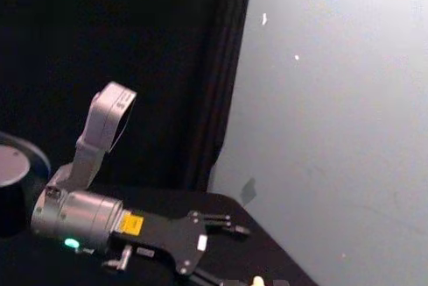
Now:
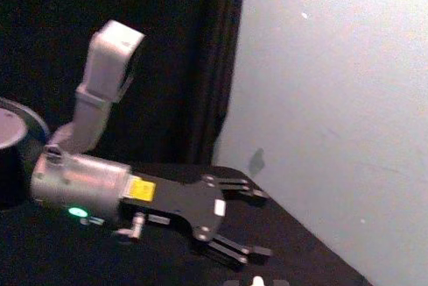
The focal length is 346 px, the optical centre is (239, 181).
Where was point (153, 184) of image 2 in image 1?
[142, 219]
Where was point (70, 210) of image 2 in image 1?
[65, 240]
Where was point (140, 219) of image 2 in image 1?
[127, 252]
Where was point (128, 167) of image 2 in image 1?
[120, 202]
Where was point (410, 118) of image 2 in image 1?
[387, 162]
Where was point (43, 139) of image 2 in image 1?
[45, 176]
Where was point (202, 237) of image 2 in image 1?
[183, 271]
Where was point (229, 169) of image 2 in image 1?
[222, 198]
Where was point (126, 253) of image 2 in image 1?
[116, 279]
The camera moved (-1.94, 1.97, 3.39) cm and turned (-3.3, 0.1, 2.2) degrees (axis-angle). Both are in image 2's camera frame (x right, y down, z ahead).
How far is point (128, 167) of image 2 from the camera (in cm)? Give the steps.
Match in image 1: (120, 202)
Lens distortion: small
Without the rotation = (120, 202) rotated by (3.3, -0.1, -2.2) degrees = (120, 187)
Disparity in y = 187 - 167 = 20 px
Pixels from centre = 187 - 181 = 6 px
Depth = (focal length · move down - pixels from centre · move ahead) / disparity = (346 · 1.97 - 6 · 3.39) / 20 = (681.62 - 20.34) / 20 = 661.28 / 20 = 33.1 cm
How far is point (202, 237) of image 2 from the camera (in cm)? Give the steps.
Match in image 1: (183, 271)
Lens distortion: small
Without the rotation = (183, 271) rotated by (3.3, -0.1, -2.2) degrees = (186, 252)
Disparity in x = 186 - 202 = -16 px
Pixels from centre = 186 - 239 = -53 px
Depth = (focal length · move right - pixels from centre · move ahead) / disparity = (346 · (-1.94) - (-53) · 3.39) / (-16) = (-671.24 - (-179.67)) / (-16) = -491.57 / (-16) = 30.7 cm
